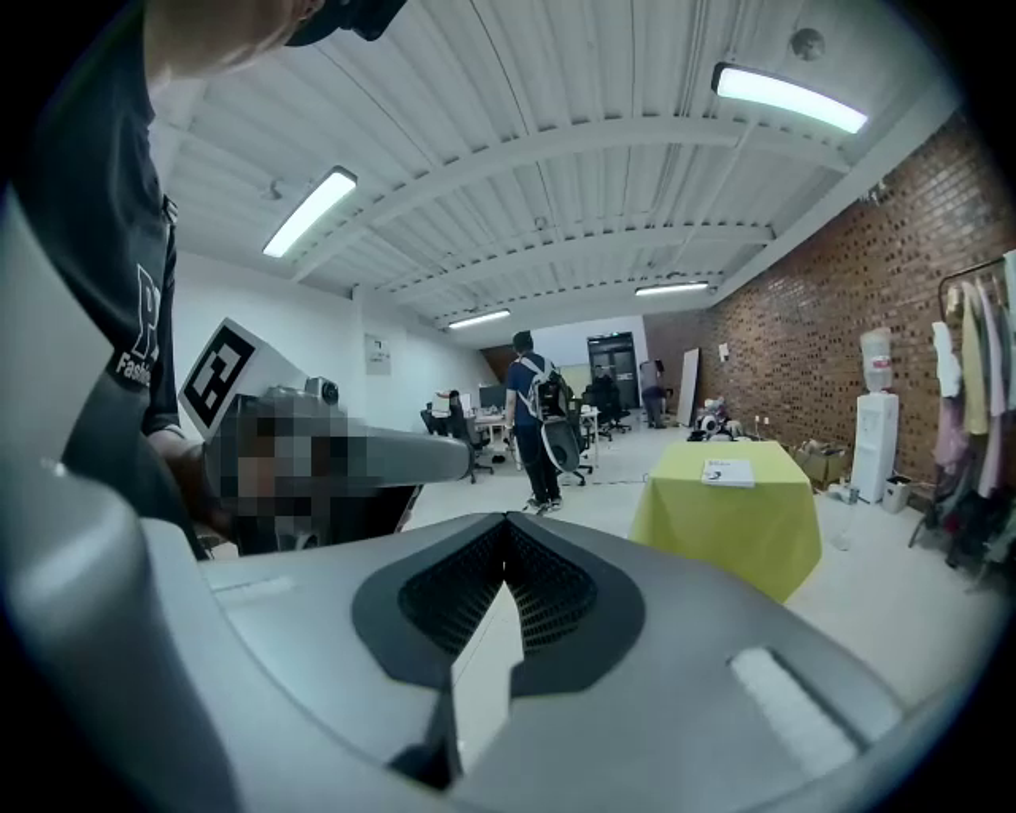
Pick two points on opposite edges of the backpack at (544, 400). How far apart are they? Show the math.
True size: about 43.3 cm
Opposite edges: (544, 370), (544, 421)
Size in pixels = 421 - 370 = 51 px
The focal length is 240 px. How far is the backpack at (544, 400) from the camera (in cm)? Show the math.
Distance = focal length * true size / size in pixels = 240 * 43.3 / 51 = 203.8 cm
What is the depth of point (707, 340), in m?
4.15
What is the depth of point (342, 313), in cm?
287.2
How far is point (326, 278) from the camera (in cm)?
262.8
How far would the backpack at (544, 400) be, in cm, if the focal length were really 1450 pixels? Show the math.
Distance = focal length * true size / size in pixels = 1450 * 43.3 / 51 = 1231.1 cm
